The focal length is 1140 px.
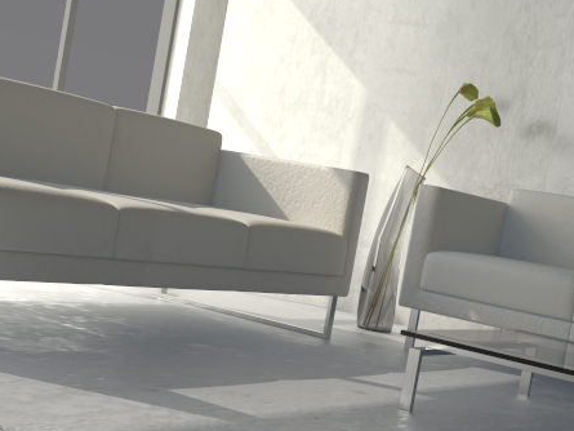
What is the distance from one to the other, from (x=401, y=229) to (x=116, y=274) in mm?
1694

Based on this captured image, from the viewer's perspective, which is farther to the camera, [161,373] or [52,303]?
[52,303]

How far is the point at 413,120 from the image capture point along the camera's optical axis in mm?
5011

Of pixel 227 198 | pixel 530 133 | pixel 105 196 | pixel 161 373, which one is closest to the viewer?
pixel 161 373

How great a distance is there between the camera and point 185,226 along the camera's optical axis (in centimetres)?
321

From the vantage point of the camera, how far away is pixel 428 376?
344cm

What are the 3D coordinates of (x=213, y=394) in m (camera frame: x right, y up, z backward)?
(-0.16, -0.40, -2.56)

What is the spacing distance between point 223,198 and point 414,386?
5.47ft

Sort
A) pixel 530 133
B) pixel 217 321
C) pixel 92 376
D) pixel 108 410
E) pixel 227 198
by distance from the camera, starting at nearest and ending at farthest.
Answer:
1. pixel 108 410
2. pixel 92 376
3. pixel 217 321
4. pixel 227 198
5. pixel 530 133

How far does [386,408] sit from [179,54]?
4.35 metres

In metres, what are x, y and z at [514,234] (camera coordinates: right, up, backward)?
(0.89, -0.07, -4.44)

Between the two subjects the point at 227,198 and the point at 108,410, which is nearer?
the point at 108,410

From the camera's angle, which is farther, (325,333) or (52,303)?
(325,333)

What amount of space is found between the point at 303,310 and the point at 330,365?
153 centimetres

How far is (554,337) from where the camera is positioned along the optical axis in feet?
10.9

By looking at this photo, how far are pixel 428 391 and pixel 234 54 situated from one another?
2840 millimetres

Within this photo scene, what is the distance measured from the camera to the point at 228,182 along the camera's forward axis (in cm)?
425

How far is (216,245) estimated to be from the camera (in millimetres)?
3337

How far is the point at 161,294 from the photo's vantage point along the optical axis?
4.39 m

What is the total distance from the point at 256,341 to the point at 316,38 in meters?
2.14

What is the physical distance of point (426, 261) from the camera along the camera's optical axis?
3979 mm

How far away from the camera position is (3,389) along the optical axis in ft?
7.39

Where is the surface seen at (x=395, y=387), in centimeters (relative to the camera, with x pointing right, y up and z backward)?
(30, -47, -310)
